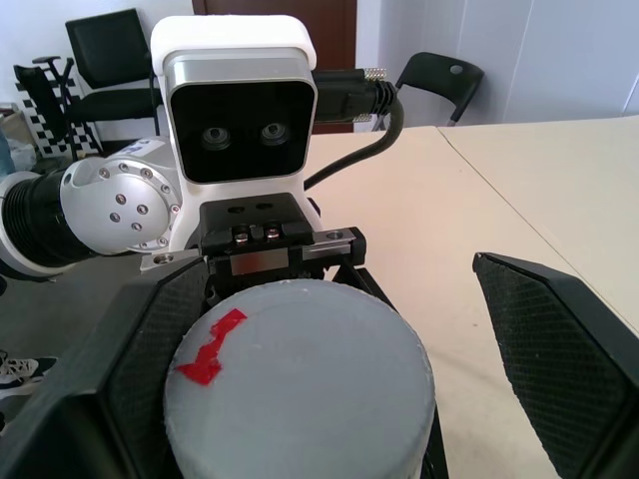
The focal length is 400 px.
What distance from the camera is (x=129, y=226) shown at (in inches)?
8.31

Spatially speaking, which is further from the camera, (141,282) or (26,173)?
(26,173)

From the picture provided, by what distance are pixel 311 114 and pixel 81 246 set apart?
0.562ft

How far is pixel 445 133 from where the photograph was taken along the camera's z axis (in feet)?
1.88

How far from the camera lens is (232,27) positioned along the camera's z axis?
0.11 meters

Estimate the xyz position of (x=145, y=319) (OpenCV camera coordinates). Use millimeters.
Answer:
(-27, 13, 64)

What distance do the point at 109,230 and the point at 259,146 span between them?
0.13 meters

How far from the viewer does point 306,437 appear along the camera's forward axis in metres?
0.06

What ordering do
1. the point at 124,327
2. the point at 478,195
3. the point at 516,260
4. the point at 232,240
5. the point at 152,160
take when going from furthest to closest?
the point at 478,195 > the point at 152,160 > the point at 232,240 > the point at 516,260 > the point at 124,327

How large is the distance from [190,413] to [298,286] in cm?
3.2

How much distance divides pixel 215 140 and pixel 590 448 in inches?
4.41

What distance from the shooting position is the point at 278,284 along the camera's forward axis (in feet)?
0.28

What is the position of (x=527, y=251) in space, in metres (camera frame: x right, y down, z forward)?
(0.186, 0.011, 0.341)

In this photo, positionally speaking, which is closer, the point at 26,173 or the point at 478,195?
the point at 26,173

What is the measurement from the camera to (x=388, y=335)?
75mm

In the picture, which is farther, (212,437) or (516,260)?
(516,260)

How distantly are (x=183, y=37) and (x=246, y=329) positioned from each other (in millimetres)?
80

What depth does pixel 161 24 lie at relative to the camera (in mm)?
106

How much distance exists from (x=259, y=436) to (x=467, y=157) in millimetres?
508

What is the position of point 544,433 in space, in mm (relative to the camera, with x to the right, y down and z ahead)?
(43, 36, 73)

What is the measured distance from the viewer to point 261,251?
0.12 m

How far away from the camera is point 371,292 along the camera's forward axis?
138 millimetres

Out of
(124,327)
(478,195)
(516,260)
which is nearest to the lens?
(124,327)
